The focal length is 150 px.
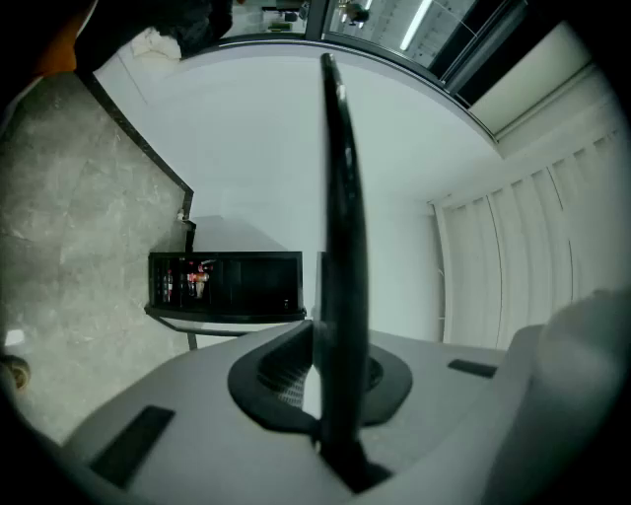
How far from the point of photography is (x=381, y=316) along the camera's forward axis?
1.272 m

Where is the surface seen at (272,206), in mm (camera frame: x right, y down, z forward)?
(-367, -387, 1227)

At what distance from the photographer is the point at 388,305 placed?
51.01 inches

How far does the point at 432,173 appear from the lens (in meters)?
0.932

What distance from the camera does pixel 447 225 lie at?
135.2 centimetres

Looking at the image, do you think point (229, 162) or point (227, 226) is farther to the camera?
point (227, 226)

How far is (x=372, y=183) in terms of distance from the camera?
1.156m

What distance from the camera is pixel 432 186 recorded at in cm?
112.2

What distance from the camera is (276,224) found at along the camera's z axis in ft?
3.999

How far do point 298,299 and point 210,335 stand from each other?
88.4 cm

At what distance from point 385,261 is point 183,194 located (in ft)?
6.500

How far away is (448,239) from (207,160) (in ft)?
7.572

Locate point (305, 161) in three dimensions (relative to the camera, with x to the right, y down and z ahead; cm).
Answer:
(-6.6, -59.4, 89.0)

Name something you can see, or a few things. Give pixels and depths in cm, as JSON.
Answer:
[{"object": "shelf", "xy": [251, 284], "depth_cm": 103.8}, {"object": "fridge", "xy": [225, 283], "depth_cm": 100.2}]

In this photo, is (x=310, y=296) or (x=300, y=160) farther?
(x=310, y=296)

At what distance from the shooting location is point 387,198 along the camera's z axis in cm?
140.2

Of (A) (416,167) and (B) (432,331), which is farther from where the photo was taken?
(B) (432,331)

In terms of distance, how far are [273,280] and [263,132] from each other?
93.0 cm
